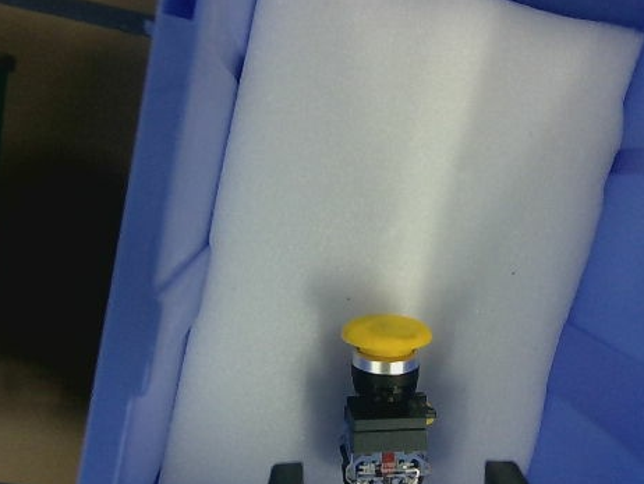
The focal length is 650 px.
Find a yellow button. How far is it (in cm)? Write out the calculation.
Pixel: (391, 338)
Edges: (343, 337), (431, 337)
Size in the image = 431 - 343 = 88 px
Real size ≈ 3.8 cm
Distance = focal length · real size / size in the image = 650 · 3.8 / 88 = 28.1 cm
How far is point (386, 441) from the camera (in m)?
0.276
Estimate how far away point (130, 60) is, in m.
0.302
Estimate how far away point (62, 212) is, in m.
0.309
